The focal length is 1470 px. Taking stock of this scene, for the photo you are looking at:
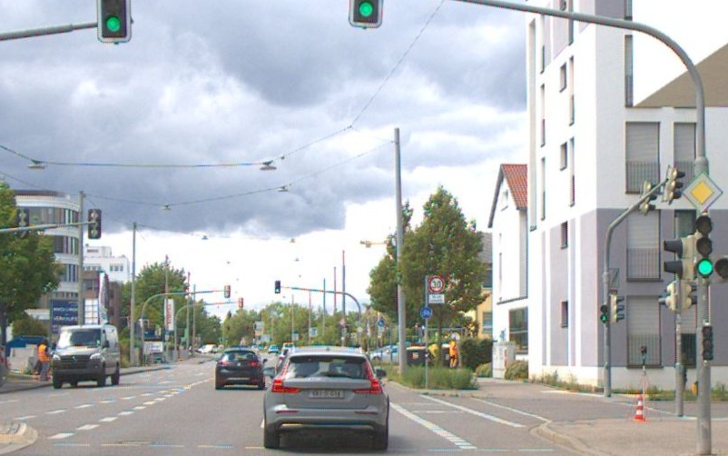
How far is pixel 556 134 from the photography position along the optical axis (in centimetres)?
5745

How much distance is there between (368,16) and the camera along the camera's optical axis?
20.0 m

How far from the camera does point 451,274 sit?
56067mm

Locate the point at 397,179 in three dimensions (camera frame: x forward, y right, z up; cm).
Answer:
(6818, 156, 212)

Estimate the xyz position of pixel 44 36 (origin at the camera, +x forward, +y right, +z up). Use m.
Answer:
(20.24, -4.33, 2.46)

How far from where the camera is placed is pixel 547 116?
59255 millimetres

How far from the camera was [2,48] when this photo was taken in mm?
20126

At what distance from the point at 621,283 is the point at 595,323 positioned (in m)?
3.84

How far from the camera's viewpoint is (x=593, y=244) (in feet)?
168

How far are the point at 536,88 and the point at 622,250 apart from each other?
570 inches

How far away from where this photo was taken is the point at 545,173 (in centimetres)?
6041

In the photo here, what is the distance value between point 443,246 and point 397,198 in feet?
39.0

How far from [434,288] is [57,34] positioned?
33475mm

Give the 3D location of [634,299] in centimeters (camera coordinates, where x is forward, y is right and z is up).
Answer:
(5046, 933, -234)

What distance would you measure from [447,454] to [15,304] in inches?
2048

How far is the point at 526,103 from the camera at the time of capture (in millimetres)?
63443

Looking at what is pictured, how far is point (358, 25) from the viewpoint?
2004 centimetres
